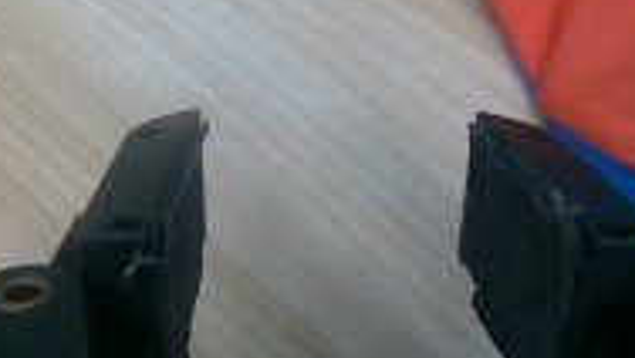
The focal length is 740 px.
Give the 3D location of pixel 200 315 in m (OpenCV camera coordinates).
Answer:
(-0.023, 0.027, 0.145)

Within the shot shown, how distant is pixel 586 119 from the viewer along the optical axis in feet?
0.50

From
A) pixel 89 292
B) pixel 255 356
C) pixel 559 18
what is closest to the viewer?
pixel 89 292

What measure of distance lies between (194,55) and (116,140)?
0.03m

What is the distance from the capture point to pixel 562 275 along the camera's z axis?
3.02 inches

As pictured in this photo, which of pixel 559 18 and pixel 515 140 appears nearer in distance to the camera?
pixel 515 140

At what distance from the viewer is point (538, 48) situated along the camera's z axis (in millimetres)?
166

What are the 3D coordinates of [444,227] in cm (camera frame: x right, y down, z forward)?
(2.6, 1.0, 15.6)

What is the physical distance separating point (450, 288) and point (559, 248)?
7.4 centimetres

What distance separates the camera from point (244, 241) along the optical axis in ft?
0.50

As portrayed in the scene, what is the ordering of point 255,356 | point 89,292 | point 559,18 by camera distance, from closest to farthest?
point 89,292 → point 255,356 → point 559,18

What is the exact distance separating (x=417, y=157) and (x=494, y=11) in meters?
0.04

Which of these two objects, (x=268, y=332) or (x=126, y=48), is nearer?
(x=268, y=332)

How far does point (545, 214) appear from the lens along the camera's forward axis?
0.264 ft

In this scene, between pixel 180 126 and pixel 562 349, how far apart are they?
5.6cm

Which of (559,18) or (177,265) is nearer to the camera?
(177,265)

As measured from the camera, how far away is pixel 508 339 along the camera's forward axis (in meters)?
0.09

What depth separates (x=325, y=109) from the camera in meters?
0.17

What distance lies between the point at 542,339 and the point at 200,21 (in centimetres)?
11.9

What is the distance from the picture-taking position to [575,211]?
0.255 feet

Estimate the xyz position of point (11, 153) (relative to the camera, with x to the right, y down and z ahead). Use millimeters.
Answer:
(-67, -6, 156)

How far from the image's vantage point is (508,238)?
9.0 centimetres
